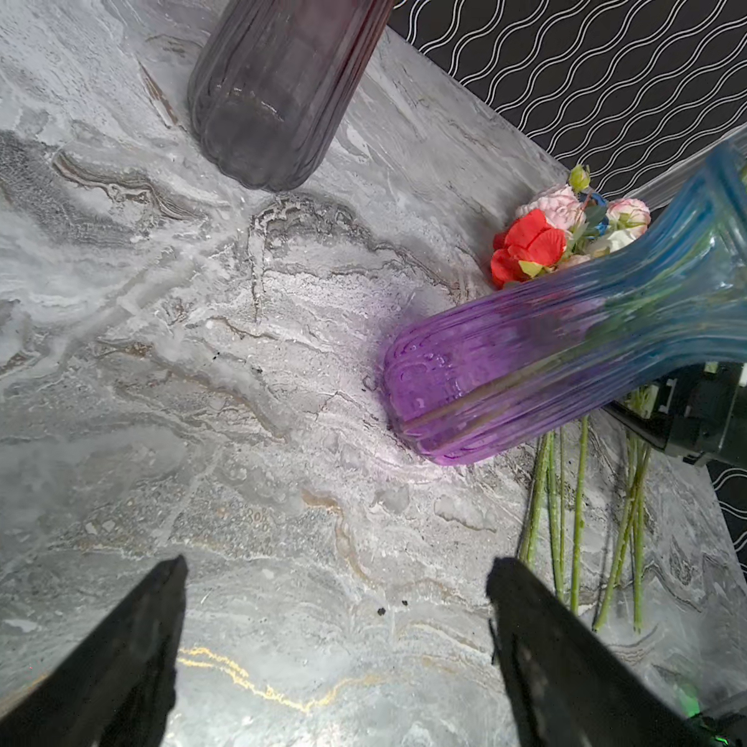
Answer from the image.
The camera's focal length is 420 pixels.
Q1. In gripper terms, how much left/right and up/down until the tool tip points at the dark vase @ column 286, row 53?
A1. Left: 3 centimeters; up: 12 centimeters

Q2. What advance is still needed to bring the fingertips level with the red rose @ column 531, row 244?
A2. 36 centimeters

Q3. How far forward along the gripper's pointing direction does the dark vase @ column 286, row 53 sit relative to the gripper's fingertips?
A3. 22 centimeters

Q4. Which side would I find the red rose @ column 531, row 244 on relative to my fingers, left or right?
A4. Right

